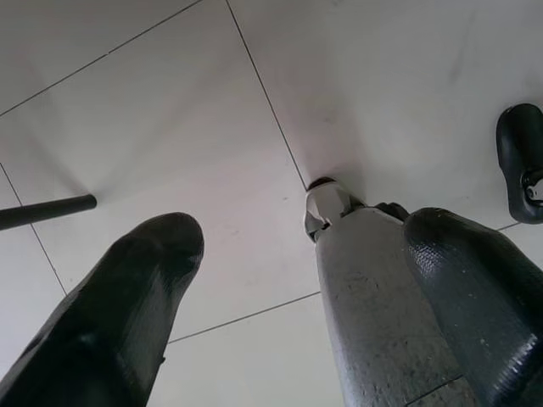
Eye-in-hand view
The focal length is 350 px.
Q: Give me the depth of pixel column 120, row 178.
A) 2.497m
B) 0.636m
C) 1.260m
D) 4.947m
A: B
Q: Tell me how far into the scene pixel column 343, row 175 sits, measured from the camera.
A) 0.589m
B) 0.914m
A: A
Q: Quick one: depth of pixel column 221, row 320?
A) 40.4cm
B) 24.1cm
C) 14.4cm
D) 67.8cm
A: D
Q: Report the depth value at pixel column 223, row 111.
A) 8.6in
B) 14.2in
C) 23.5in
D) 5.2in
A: C
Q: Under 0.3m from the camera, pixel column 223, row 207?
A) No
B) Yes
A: A
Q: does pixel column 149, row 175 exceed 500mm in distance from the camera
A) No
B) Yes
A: B
